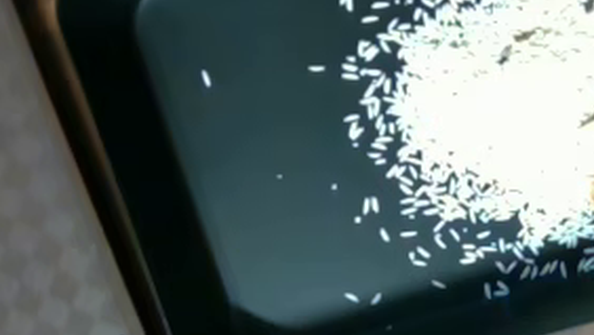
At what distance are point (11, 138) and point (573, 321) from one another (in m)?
0.252

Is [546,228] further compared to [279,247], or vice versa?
[279,247]

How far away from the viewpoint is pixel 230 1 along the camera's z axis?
0.988 ft

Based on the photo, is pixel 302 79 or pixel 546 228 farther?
pixel 302 79

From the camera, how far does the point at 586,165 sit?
26.7 cm

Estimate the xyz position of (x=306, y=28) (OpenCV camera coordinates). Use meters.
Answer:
(0.006, -0.057, 0.294)

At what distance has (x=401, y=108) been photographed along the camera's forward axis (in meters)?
0.285

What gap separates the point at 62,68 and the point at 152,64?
0.133 ft

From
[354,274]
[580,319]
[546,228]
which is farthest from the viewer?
[354,274]

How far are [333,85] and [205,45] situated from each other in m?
0.057

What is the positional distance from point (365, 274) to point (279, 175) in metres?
0.056

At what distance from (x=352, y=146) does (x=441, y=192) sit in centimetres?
4.2

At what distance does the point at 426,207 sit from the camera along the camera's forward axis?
28.5 cm

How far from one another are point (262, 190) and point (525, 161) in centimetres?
11.3

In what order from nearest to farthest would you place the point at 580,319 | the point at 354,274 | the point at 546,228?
the point at 580,319 < the point at 546,228 < the point at 354,274

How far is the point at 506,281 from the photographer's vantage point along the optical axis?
0.279m

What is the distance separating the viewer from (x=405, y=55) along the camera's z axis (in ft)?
0.931

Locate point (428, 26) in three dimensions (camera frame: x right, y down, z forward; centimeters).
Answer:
(5.5, -5.8, 28.1)

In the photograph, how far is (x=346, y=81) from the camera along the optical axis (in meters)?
0.291

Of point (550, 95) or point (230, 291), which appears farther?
point (230, 291)

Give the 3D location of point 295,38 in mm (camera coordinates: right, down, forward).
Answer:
(1, -53, 295)

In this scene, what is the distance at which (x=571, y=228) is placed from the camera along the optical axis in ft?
0.888

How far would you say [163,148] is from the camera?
0.308 meters
